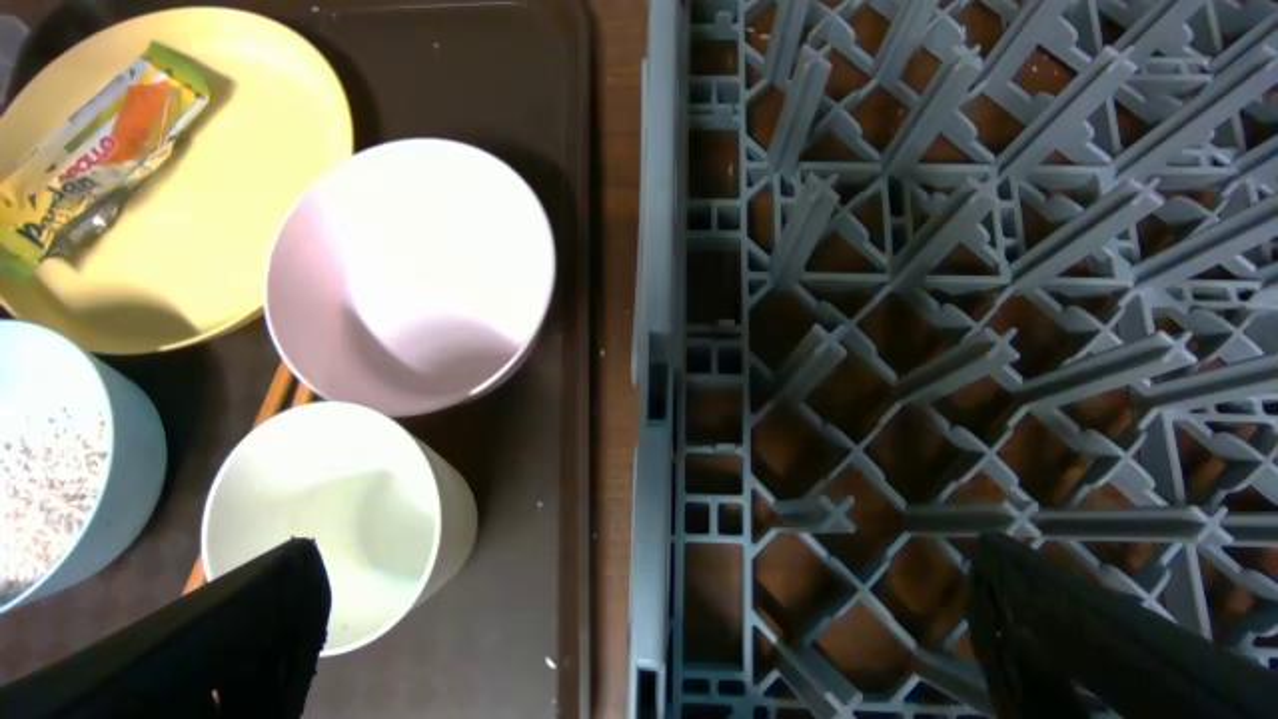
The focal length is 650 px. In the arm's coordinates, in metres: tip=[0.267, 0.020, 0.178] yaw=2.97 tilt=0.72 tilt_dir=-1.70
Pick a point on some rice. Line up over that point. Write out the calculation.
Rice: pixel (54, 448)
Where the gripper would land: (645, 575)
Error right in the picture ≈ -0.258 m
Error up in the picture ≈ 0.048 m
Picture right, in the arm's axes = (cos(yaw), sin(yaw)) = (cos(2.97), sin(2.97)) = (-0.985, 0.171)
Picture up, in the arm's axes = (-sin(yaw), cos(yaw)) = (-0.171, -0.985)
Move = error right * picture right + error up * picture up = -0.258 * (-0.985, 0.171) + 0.048 * (-0.171, -0.985) = (0.246, -0.091) m
Goal = tip + move = (0.267, 0.020) + (0.246, -0.091) = (0.513, -0.071) m
Length of the move = sqrt(0.246^2 + (-0.091)^2) = 0.262 m
Already lined up (within 0.02 m)? 0.262 >= 0.02, so no
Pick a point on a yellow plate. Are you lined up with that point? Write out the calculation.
Yellow plate: pixel (166, 286)
Where the gripper would land: (645, 575)
Error right in the picture ≈ -0.230 m
Error up in the picture ≈ 0.126 m
Picture right, in the arm's axes = (cos(yaw), sin(yaw)) = (cos(2.97), sin(2.97)) = (-0.985, 0.171)
Picture up, in the arm's axes = (-sin(yaw), cos(yaw)) = (-0.171, -0.985)
Move = error right * picture right + error up * picture up = -0.230 * (-0.985, 0.171) + 0.126 * (-0.171, -0.985) = (0.205, -0.163) m
Goal = tip + move = (0.267, 0.020) + (0.205, -0.163) = (0.472, -0.143) m
Length of the move = sqrt(0.205^2 + (-0.163)^2) = 0.262 m
Lined up (within 0.02 m)? 0.262 >= 0.02, so no
